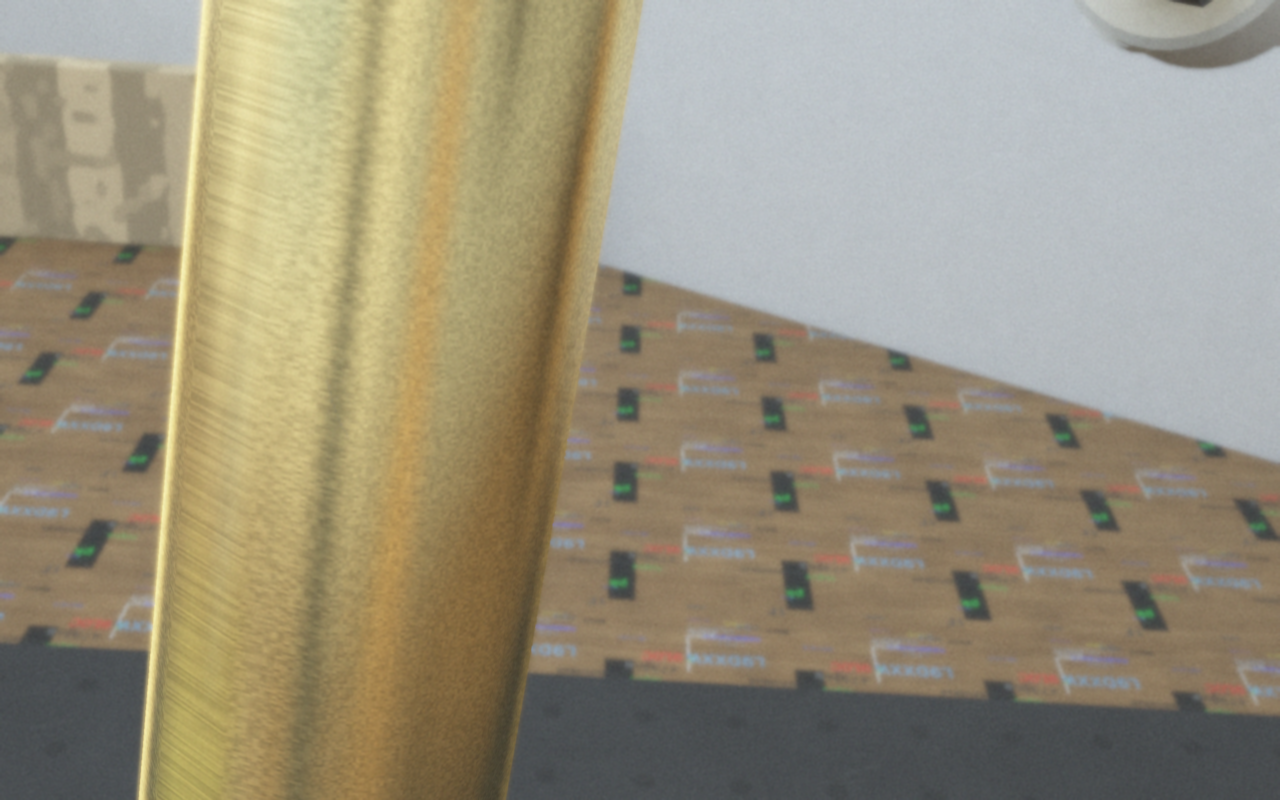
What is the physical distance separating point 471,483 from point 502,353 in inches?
0.58

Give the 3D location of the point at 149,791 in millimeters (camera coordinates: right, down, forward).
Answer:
(-59, 47, 183)

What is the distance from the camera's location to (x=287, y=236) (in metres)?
0.149

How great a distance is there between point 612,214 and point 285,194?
2.813 metres

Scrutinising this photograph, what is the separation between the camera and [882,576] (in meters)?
2.117

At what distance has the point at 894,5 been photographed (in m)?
2.493

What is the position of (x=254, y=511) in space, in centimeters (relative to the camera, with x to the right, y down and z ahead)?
(-4.1, 1.2, 15.9)

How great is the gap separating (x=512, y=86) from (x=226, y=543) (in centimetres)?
5.8

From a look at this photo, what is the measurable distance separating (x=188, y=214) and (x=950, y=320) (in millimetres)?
2577

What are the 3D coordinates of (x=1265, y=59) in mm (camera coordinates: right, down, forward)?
(927, -505, 2242)

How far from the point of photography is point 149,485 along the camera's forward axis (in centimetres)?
219.9

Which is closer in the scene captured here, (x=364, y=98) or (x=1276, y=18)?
(x=364, y=98)

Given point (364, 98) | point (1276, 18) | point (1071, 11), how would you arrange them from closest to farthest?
point (364, 98)
point (1276, 18)
point (1071, 11)

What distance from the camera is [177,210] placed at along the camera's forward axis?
9.505 feet

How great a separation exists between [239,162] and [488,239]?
26 mm

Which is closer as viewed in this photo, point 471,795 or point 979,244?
point 471,795

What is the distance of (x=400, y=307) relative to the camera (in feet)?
0.494

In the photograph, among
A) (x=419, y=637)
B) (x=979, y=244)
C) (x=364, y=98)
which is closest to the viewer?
(x=364, y=98)

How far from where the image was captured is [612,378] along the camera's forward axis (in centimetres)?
258.1

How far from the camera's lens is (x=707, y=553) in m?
2.139

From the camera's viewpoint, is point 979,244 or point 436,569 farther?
point 979,244

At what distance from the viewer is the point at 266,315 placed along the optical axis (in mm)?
152

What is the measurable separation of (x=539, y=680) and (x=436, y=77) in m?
0.630
